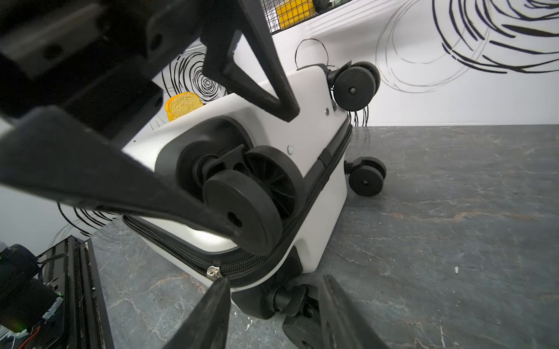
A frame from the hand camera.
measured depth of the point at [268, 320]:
24.6 cm
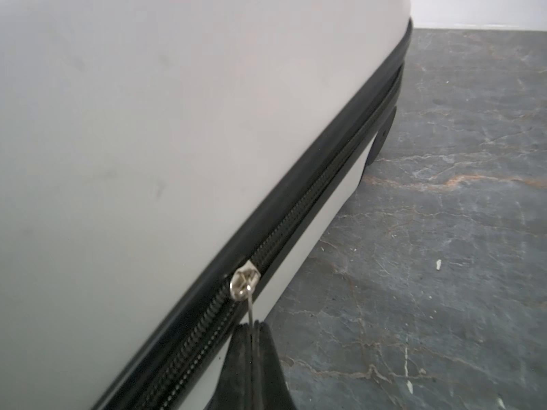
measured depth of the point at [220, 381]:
6.3 cm
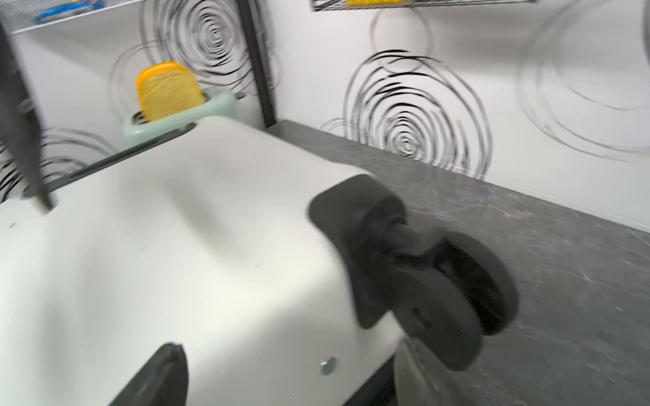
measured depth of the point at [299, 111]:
88.2 cm
